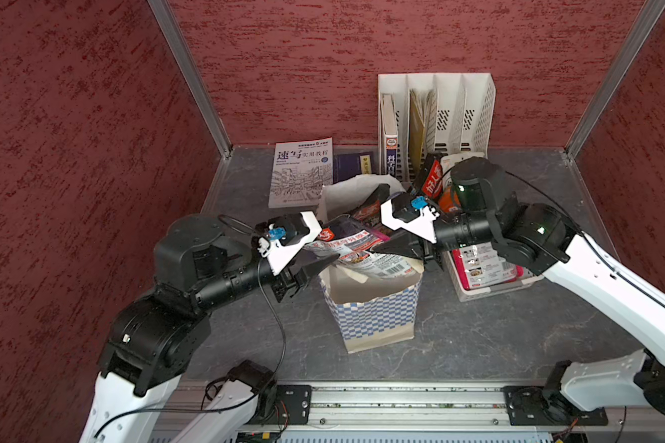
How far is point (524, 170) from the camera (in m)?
1.182
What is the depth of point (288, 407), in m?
0.747
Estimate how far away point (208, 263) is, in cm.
40.5
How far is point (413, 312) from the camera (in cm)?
72.3
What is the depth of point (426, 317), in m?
0.875
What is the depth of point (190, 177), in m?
1.061
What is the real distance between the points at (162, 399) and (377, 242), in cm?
32.1
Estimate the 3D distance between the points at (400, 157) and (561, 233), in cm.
78.6
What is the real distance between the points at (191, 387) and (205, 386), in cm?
5.5
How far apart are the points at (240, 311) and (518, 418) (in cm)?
65.8
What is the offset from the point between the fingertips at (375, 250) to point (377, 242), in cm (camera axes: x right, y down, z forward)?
0.4, -1.6, -1.6
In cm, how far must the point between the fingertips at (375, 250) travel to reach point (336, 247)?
6.4
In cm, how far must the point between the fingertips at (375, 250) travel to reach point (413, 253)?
6.8
